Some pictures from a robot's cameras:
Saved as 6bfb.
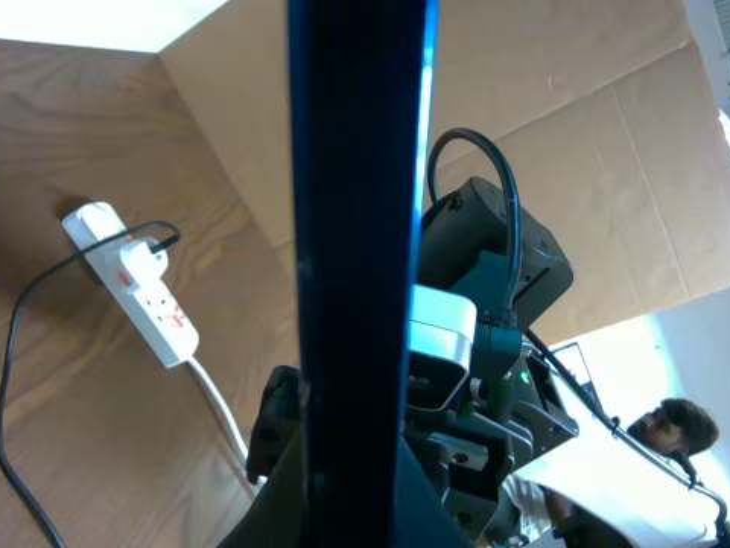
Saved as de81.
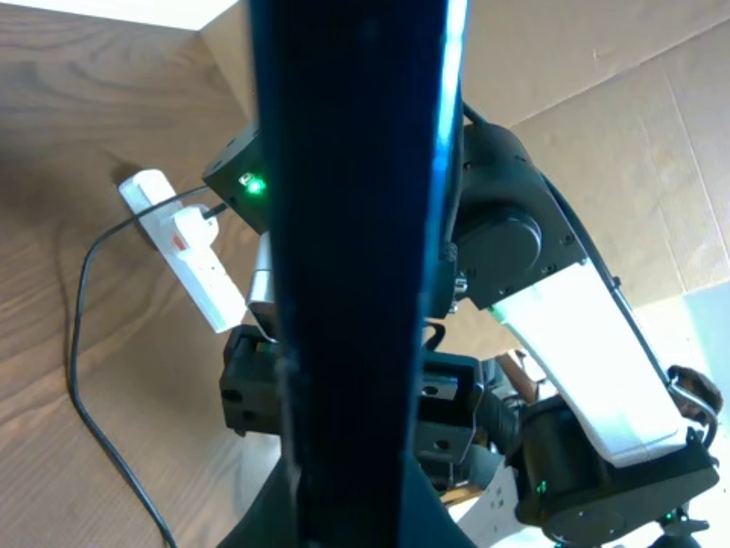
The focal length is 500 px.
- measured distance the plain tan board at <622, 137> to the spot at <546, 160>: 5 inches.
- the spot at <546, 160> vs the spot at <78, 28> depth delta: 10 inches.
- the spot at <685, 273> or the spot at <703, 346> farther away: The spot at <703, 346>.
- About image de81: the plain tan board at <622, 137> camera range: 31 inches.
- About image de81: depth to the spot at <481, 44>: 31 inches.
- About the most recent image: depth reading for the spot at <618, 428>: 12 inches.
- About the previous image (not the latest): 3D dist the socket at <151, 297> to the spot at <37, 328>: 5 inches.
